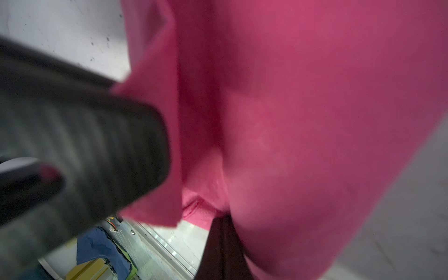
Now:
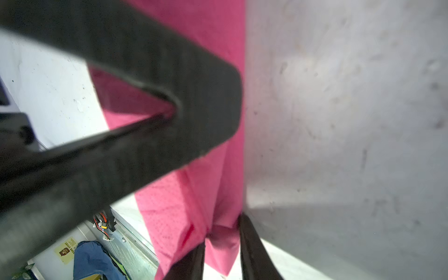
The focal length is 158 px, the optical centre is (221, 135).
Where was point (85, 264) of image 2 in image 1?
[88, 249]
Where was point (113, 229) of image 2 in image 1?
[121, 219]
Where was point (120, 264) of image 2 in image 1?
[124, 252]
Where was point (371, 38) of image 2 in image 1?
out of view
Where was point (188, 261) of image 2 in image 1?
on the gripper
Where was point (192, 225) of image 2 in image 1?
moved
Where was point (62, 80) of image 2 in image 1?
[60, 35]
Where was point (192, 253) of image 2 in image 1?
on the gripper
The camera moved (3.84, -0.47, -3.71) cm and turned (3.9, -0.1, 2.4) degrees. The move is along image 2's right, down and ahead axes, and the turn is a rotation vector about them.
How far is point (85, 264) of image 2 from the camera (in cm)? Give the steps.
In image 1: (88, 249)
Lens distortion: small, but non-square pixels can throw off triangulation
Depth by eye: about 53.0 cm
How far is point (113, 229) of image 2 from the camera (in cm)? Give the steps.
In image 1: (121, 219)
Lens distortion: small, but non-square pixels can throw off triangulation
Depth by eye: about 30.5 cm
